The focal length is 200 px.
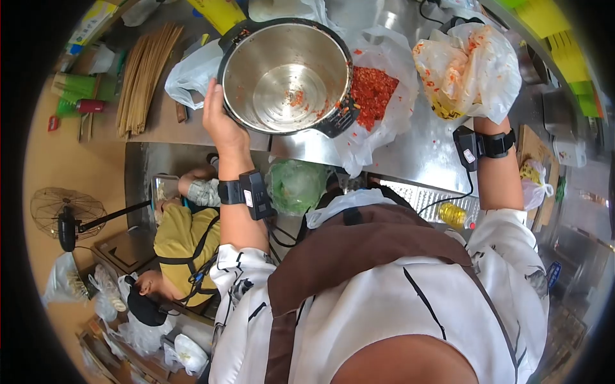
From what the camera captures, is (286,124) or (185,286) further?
(185,286)

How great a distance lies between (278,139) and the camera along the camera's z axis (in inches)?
20.46

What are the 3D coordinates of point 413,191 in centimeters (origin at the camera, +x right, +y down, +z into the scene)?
(63.9, -2.1, 137.4)

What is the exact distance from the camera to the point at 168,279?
51.2 cm

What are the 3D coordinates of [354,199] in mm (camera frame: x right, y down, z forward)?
(62, 12, 437)

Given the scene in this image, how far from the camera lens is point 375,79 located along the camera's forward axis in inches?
14.68

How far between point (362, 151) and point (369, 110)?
116 millimetres

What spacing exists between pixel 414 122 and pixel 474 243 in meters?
0.34

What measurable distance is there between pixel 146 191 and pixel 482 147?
2.12 metres

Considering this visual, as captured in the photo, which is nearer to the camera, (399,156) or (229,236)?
(229,236)

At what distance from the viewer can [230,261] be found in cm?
26.7

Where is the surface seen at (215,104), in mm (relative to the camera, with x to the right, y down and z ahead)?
(-159, -128, 228)

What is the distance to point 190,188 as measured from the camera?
2.717 ft

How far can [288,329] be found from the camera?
0.16 m

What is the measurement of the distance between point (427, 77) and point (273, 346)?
1.249 feet

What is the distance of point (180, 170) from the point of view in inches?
46.72

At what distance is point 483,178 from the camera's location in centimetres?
25.6

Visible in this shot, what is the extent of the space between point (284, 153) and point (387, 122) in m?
0.31

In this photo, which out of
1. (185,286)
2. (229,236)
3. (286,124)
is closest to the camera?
(229,236)

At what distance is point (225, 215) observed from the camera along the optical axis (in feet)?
0.94

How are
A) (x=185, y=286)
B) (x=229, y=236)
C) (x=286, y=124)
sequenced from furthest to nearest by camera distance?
(x=185, y=286), (x=286, y=124), (x=229, y=236)

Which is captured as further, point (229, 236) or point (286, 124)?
point (286, 124)

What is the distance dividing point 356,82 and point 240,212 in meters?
0.36
